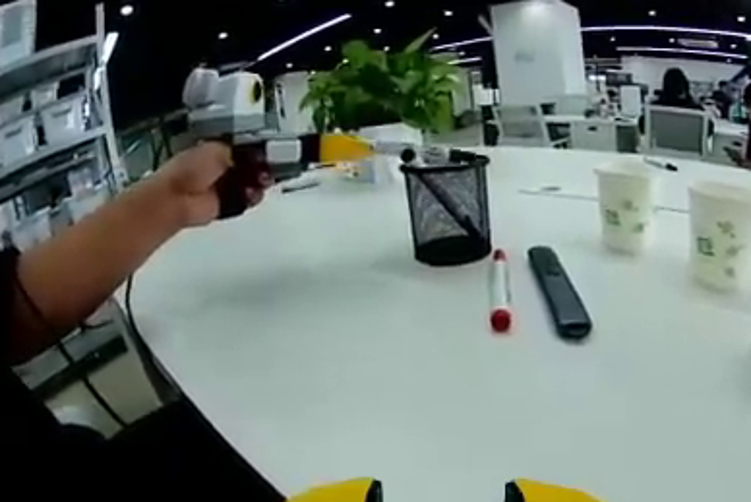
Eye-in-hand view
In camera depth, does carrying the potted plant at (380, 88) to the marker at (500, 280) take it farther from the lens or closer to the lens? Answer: closer
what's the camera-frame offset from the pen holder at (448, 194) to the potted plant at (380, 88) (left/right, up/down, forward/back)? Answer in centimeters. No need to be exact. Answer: 12 centimeters left, 34 centimeters up, 39 centimeters forward
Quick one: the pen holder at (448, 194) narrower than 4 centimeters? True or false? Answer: false
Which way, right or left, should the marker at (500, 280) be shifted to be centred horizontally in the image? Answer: left
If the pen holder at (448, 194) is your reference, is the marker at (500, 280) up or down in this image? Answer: down
